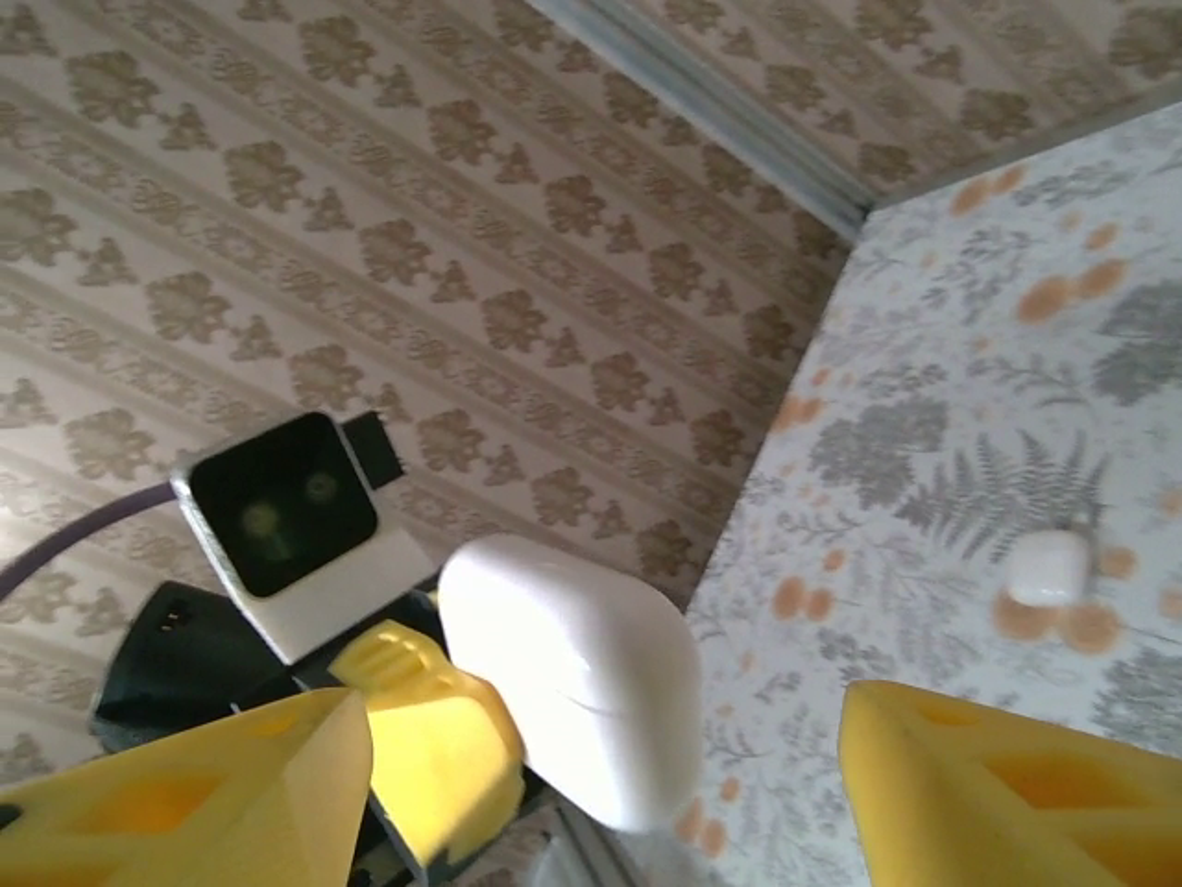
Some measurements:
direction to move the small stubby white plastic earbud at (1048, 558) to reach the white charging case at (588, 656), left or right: left
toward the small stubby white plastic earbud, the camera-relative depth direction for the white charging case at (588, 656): farther
